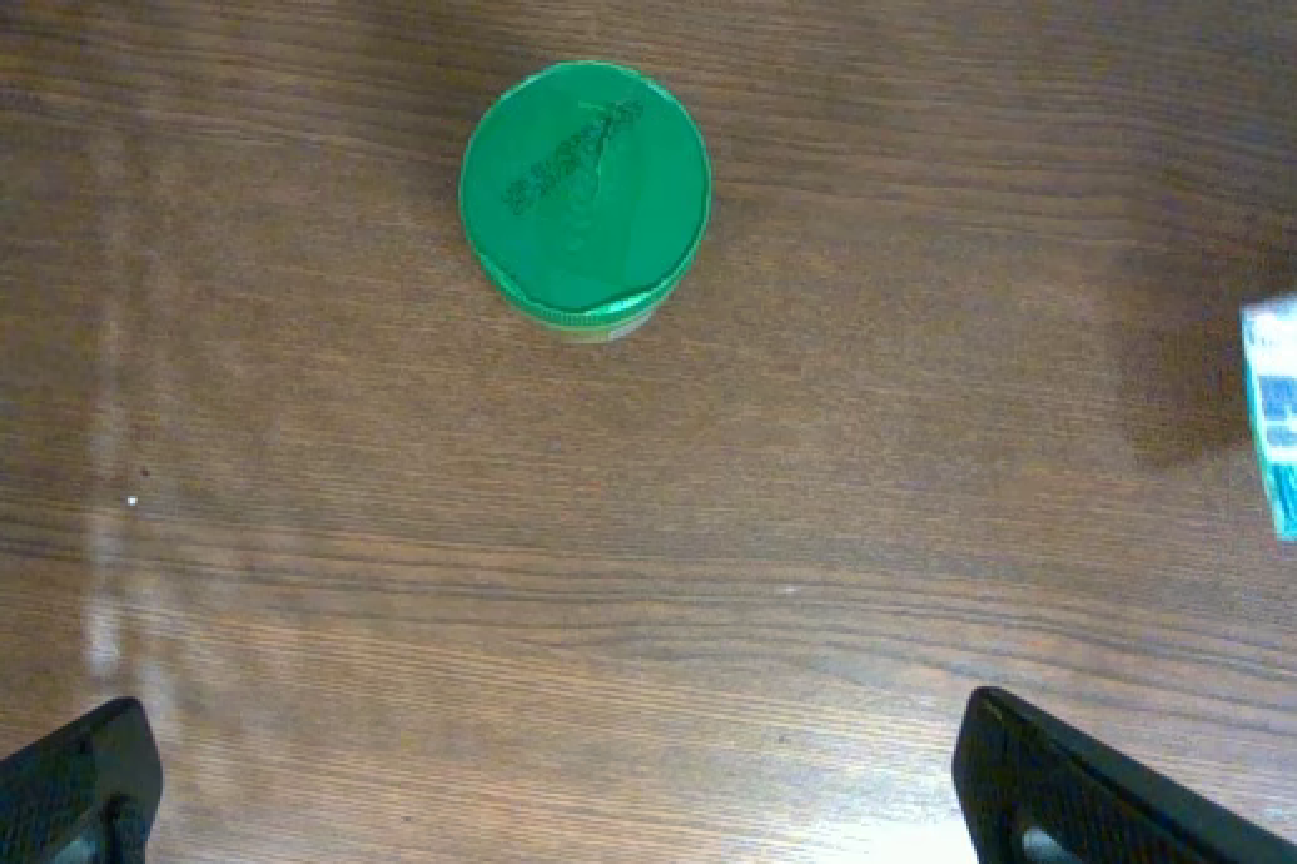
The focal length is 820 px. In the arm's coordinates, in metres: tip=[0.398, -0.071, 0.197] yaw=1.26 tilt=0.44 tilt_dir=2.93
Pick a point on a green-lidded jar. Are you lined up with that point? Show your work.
Green-lidded jar: at (587, 171)
Going straight down, the gripper lands at: (582, 535)
Gap right in the picture: about 0.001 m
Gap up in the picture: about 0.104 m
Picture right, in the arm's axes = (cos(yaw), sin(yaw)) = (cos(1.26), sin(1.26)) = (0.306, 0.952)
Picture up, in the arm's axes = (-sin(yaw), cos(yaw)) = (-0.952, 0.306)
Move = gap right * picture right + gap up * picture up = 0.001 * (0.306, 0.952) + 0.104 * (-0.952, 0.306) = (-0.099, 0.033) m
Target = tip + move = (0.398, -0.071) + (-0.099, 0.033) = (0.299, -0.038) m
Length of the move = sqrt((-0.099)^2 + 0.033^2) = 0.104 m
Lined up (within 0.02 m)? 0.104 >= 0.02, so no
